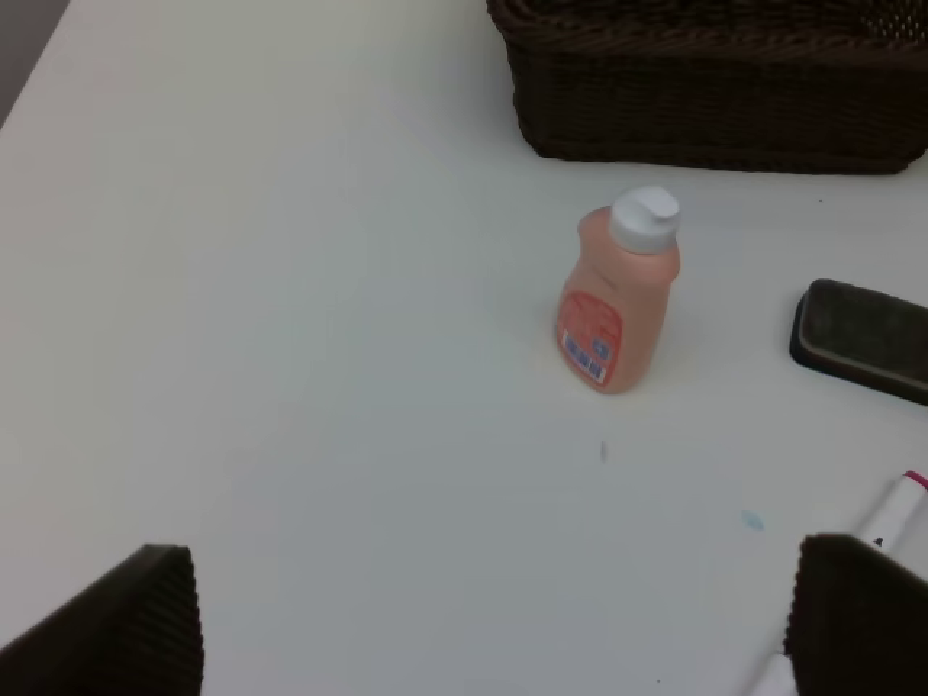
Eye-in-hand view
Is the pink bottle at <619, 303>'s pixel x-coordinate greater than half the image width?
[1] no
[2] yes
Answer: [2] yes
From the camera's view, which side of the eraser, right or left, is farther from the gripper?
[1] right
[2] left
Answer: [1] right
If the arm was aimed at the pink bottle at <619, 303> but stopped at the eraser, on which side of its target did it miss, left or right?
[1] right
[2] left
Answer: [1] right
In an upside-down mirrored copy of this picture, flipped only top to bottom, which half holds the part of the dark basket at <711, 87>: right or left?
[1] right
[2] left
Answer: [1] right
